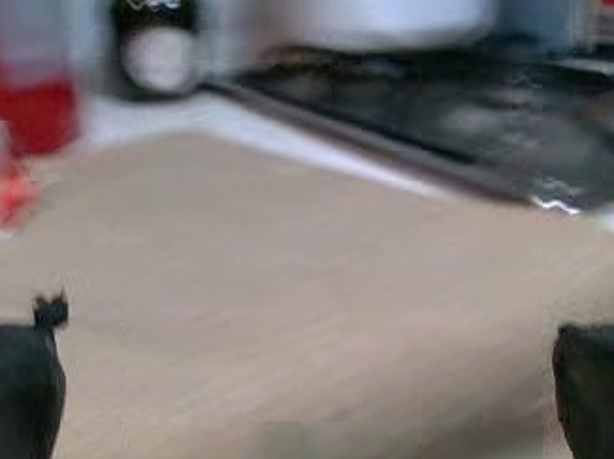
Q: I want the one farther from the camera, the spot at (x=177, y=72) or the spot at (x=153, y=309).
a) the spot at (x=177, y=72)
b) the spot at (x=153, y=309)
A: a)
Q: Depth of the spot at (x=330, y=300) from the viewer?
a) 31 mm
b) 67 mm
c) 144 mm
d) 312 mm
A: d)
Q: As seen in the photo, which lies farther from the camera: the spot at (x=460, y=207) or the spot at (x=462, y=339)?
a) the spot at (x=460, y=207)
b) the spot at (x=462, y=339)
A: a)
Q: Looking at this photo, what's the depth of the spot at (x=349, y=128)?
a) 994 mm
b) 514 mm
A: b)
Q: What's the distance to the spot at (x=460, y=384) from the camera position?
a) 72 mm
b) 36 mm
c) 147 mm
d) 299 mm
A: d)
